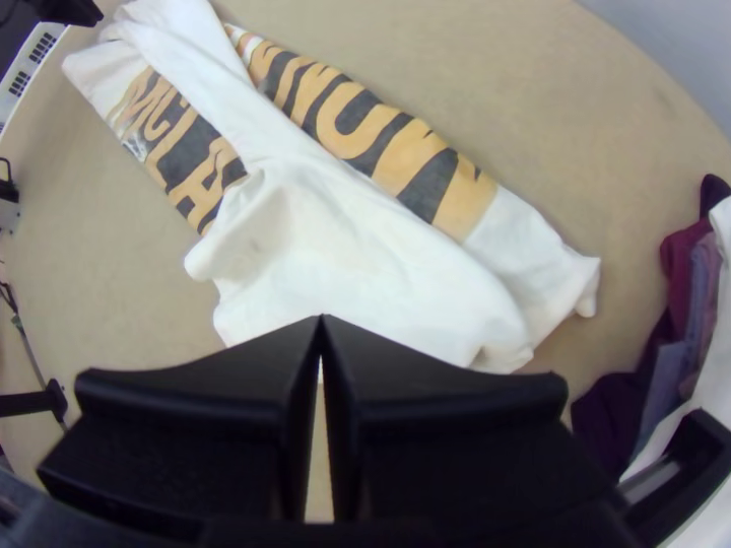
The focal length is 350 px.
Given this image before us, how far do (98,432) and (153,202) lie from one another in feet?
1.025

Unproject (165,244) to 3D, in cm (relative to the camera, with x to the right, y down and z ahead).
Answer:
(-18.0, -2.4, 27.9)

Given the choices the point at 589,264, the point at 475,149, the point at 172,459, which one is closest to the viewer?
the point at 172,459

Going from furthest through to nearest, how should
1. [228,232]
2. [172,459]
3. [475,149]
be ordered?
[475,149] → [228,232] → [172,459]

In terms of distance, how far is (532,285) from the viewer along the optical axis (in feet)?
0.616

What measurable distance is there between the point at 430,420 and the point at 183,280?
0.927 feet

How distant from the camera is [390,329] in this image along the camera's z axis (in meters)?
0.204

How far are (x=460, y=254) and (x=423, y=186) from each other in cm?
4.5

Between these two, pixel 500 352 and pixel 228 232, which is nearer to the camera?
pixel 500 352

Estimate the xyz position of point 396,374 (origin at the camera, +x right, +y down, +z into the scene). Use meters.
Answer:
(0.005, 0.017, 0.056)

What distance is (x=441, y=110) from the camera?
0.790ft

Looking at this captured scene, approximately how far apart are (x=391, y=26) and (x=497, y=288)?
0.786ft

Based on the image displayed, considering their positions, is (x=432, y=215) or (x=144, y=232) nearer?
(x=432, y=215)

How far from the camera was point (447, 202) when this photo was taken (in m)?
0.193

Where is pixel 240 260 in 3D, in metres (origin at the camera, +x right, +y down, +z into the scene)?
(-0.083, -0.008, 0.222)

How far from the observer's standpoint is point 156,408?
0.039 metres

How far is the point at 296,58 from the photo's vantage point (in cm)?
23.5

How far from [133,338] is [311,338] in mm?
296

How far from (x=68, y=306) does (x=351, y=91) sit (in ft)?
1.299

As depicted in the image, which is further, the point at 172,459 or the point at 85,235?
the point at 85,235

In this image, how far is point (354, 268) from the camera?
0.212 m

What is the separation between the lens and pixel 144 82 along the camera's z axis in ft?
0.965

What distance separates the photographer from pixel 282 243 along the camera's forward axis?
0.726 ft
